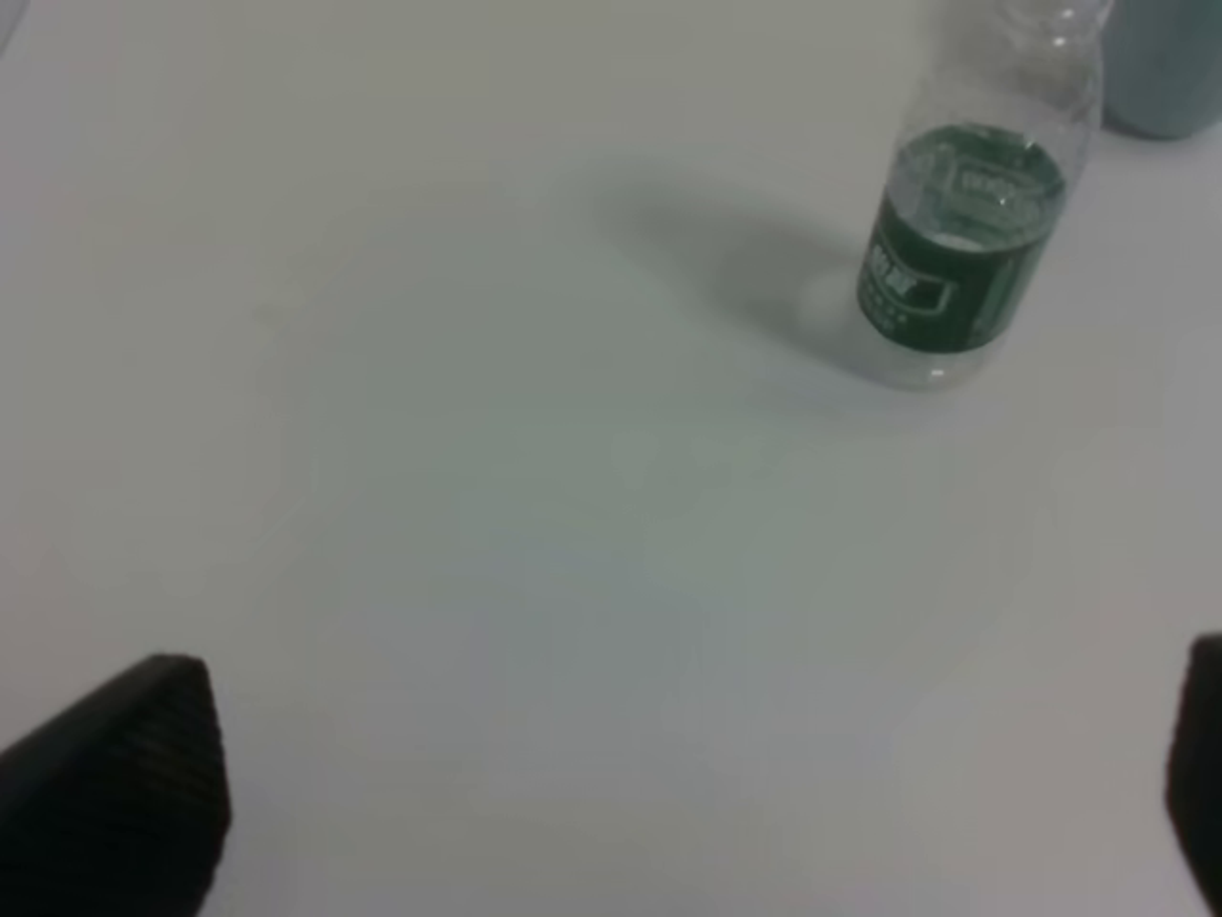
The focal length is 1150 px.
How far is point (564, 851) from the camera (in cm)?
31.6
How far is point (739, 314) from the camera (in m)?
0.443
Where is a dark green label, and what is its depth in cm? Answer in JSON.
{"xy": [974, 201], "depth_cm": 34.3}
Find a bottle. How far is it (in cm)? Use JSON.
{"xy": [1007, 113], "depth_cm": 32.8}
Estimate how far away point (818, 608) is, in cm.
36.8
